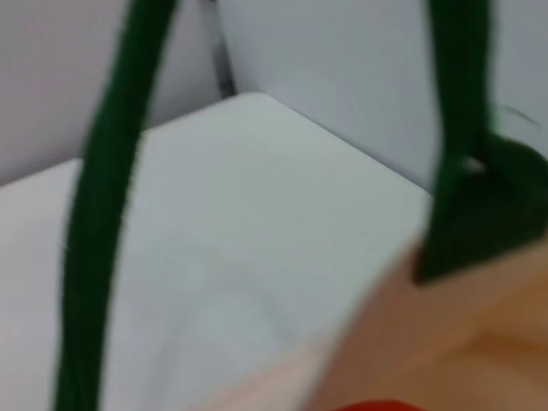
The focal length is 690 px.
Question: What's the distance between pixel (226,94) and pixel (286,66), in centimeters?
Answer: 14

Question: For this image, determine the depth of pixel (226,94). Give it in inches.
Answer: 32

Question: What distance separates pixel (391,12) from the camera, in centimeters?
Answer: 52

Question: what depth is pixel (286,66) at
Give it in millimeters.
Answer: 696

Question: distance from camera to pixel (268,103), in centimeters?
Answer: 75

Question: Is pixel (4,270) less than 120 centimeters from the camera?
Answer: yes

